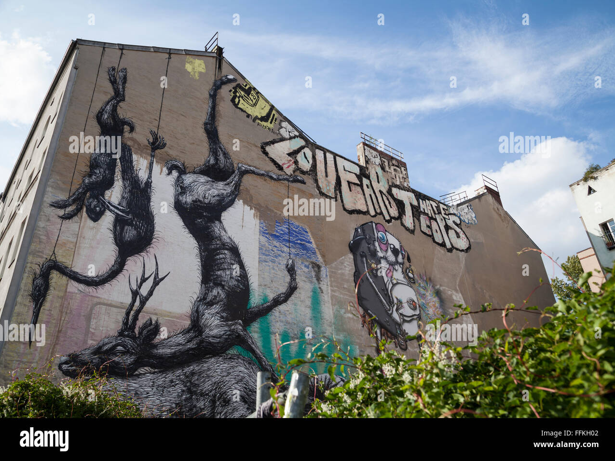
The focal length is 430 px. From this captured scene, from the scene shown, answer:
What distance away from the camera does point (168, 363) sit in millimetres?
10482

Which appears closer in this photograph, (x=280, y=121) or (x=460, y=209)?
(x=280, y=121)

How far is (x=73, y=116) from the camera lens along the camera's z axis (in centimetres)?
1174

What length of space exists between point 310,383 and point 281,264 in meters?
3.71

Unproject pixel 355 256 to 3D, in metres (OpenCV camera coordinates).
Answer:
(1.84, 0.98, 16.48)

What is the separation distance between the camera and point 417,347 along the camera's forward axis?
56.6 feet

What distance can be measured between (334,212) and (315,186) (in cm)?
123

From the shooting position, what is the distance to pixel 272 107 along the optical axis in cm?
1630

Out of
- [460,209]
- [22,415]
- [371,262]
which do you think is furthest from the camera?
[460,209]

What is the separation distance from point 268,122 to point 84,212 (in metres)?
7.40

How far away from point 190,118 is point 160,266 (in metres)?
5.05

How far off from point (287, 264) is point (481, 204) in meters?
14.8

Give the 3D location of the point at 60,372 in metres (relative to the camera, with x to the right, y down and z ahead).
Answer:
(-5.20, 2.98, 9.11)

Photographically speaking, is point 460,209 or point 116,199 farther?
point 460,209

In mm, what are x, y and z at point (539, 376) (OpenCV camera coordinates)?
(1270, 801, 2364)

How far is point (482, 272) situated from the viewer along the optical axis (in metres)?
21.7

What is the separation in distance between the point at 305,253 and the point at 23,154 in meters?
11.8

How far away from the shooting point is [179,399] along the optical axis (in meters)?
10.3

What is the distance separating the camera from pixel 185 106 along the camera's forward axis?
1378 cm

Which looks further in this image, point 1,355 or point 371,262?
point 371,262

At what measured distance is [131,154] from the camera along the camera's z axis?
39.8ft

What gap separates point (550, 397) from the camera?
2222mm
